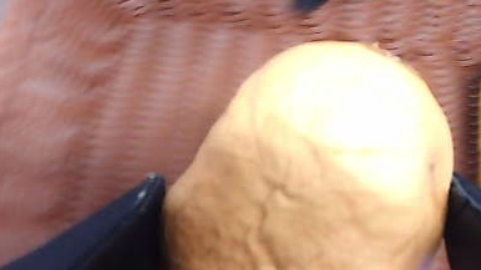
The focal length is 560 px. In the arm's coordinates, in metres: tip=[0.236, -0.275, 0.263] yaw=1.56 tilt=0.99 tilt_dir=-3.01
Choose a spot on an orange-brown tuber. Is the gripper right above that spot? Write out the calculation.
Orange-brown tuber: at (312, 200)
Where the gripper would land: (301, 192)
Error right in the image ≈ 0.006 m
Error up in the image ≈ -0.011 m
Image right, in the arm's axes = (cos(yaw), sin(yaw)) = (cos(1.56), sin(1.56)) = (0.011, 1.000)
Image up, in the arm's axes = (-sin(yaw), cos(yaw)) = (-1.000, 0.011)
Move = error right · image right + error up · image up = 0.006 · (0.011, 1.000) + (-0.011) · (-1.000, 0.011) = (0.011, 0.006) m
Goal = tip + move = (0.236, -0.275) + (0.011, 0.006) = (0.247, -0.269) m
Length of the move = √(0.011² + 0.006²) = 0.013 m
Lined up (within 0.02 m)? 0.013 < 0.02, so yes
